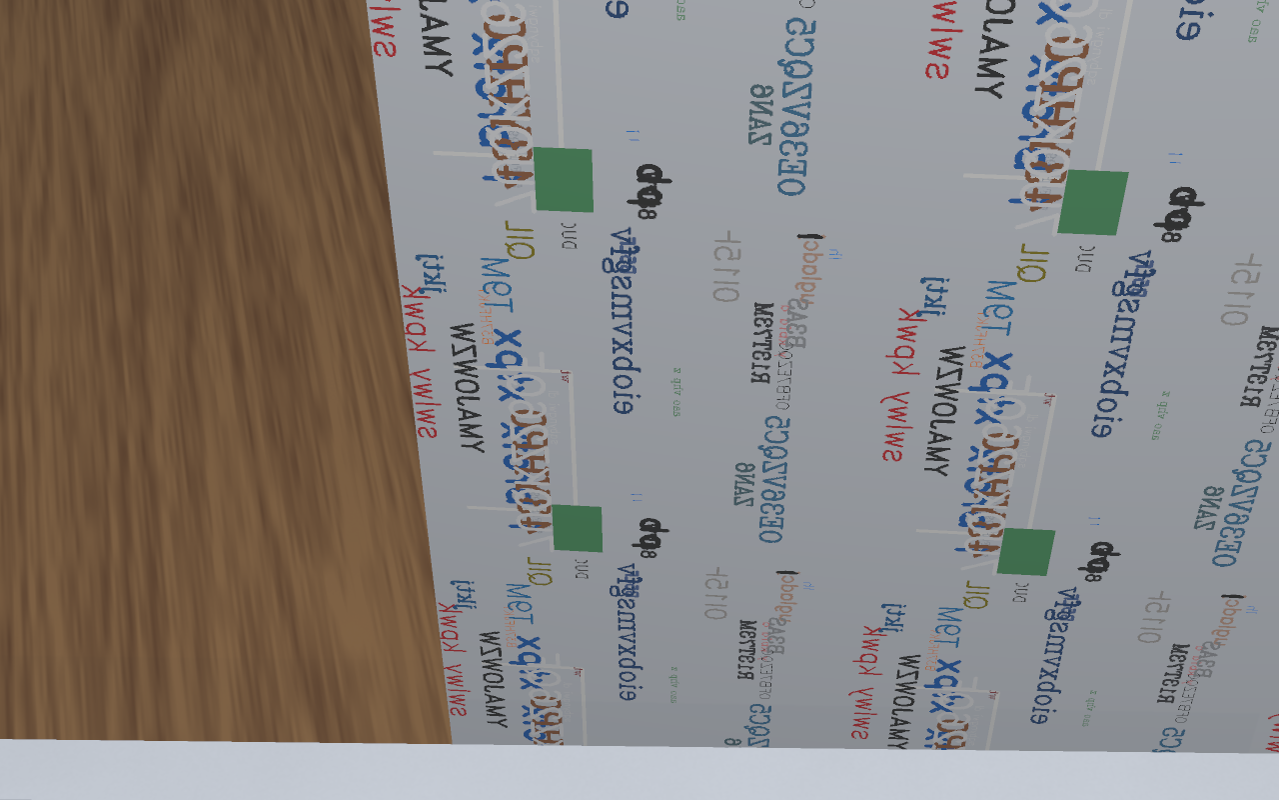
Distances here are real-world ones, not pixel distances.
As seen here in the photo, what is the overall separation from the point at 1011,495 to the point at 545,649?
106mm

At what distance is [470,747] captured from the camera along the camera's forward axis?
0.36 m

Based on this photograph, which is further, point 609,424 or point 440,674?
point 440,674

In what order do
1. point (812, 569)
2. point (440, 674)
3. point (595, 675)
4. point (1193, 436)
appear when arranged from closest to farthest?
point (1193, 436) < point (812, 569) < point (595, 675) < point (440, 674)

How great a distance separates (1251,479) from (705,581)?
0.11m

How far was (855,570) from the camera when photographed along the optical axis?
16.20 inches

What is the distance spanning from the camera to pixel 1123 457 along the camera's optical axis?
0.38 metres

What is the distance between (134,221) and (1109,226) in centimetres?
45.2

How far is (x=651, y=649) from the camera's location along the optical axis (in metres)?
0.43

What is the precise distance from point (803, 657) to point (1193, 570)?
0.08 m

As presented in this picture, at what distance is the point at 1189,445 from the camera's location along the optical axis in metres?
0.38

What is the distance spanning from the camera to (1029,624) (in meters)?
0.42

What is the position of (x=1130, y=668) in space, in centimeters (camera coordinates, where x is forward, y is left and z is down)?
(42.7, -10.1, 5.5)

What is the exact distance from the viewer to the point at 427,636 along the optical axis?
0.59 metres

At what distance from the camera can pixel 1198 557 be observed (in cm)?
40.1

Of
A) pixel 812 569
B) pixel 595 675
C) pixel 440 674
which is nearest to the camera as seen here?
pixel 812 569

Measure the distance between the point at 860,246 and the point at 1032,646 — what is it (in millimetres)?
113

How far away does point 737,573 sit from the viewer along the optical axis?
1.360ft

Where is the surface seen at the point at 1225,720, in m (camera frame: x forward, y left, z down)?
(0.436, -0.123, 0.067)

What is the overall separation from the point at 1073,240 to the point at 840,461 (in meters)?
0.07

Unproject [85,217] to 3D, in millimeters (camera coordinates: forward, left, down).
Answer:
(721, 192, -63)

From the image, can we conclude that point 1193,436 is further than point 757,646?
No
